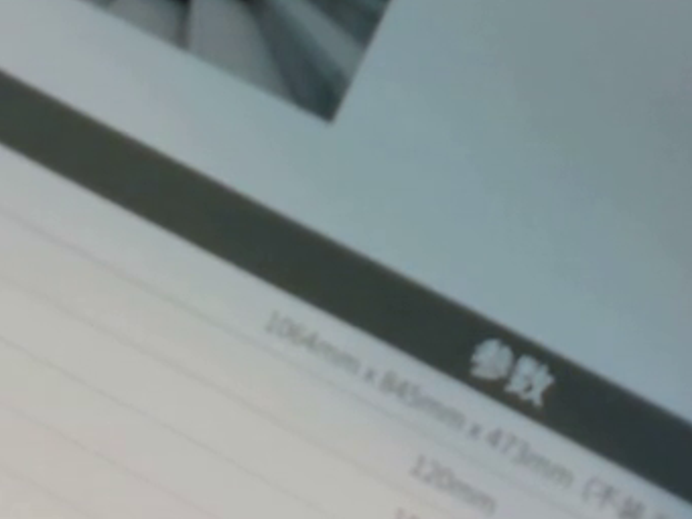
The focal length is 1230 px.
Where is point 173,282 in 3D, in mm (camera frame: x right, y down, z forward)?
(-20, 3, 141)

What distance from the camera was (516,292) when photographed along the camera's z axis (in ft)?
0.437

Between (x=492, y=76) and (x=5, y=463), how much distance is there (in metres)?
0.072

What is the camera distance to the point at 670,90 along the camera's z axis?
0.428 ft

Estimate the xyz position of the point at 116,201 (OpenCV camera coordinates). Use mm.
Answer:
(-26, -7, 143)

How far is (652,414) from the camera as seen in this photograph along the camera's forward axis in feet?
0.428

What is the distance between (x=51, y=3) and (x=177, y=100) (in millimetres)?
19

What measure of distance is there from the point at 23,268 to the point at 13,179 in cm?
1.1

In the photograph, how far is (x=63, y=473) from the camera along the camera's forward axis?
5.68 inches

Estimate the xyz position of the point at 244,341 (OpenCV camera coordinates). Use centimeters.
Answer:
(-1.1, 0.9, 13.9)

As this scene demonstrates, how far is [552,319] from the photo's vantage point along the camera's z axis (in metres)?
0.132

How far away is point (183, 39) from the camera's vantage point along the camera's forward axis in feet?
0.464

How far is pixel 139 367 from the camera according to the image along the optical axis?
5.59 inches

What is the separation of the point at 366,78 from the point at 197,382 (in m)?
0.039

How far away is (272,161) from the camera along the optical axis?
13.9 centimetres

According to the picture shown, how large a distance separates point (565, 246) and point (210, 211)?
0.132ft

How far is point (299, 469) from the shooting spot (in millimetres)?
138
